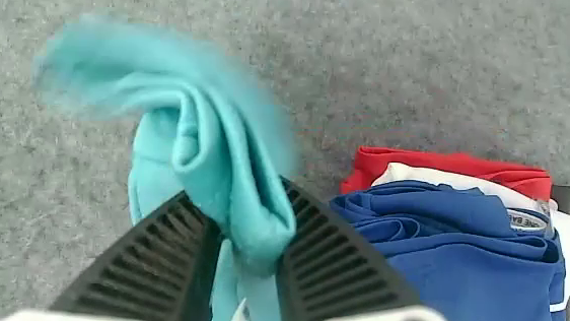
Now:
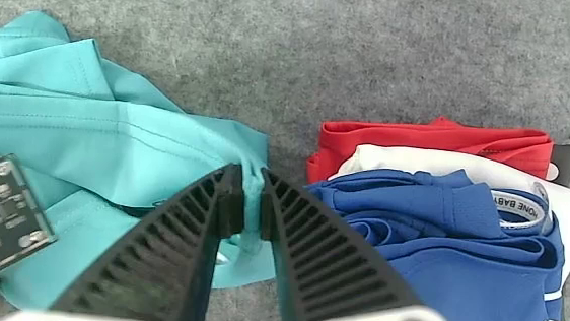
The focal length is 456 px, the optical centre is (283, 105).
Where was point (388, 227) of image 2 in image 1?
[417, 224]
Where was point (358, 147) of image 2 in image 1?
[389, 165]
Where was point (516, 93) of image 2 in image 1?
[519, 141]
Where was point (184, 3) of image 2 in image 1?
[246, 45]
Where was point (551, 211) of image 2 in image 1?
[553, 226]
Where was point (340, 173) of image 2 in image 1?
[374, 184]
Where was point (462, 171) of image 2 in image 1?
[477, 188]
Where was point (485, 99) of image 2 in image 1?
[492, 143]
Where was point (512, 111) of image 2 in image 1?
[516, 156]
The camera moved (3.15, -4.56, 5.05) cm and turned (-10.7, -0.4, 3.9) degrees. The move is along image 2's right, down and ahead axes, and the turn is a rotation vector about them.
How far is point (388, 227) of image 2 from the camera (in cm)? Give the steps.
Same point in image 1: (417, 224)
Lens distortion: small
With the camera's turn undone = (417, 224) rotated by (10.7, 0.4, -3.9) degrees = (421, 127)
Parallax in y = 127 - 227 = -100 px
Pixels from centre = 127 - 105 = 22 px
Depth = (focal length * move down - pixels from centre * move ahead) / parallax = (456 * (-4.56) - 22 * 5.05) / (-100) = (-2079.36 - 111.1) / (-100) = -2190.46 / (-100) = 21.9 cm
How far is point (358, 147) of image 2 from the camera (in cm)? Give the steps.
Same point in image 1: (389, 165)
Lens distortion: small
With the camera's turn undone = (389, 165) rotated by (10.7, 0.4, -3.9) degrees = (393, 72)
Parallax in y = 72 - 147 = -75 px
Pixels from centre = 72 - 105 = -33 px
Depth = (focal length * move down - pixels from centre * move ahead) / parallax = (456 * (-4.56) - (-33) * 5.05) / (-75) = (-2079.36 - (-166.65)) / (-75) = -1912.71 / (-75) = 25.5 cm
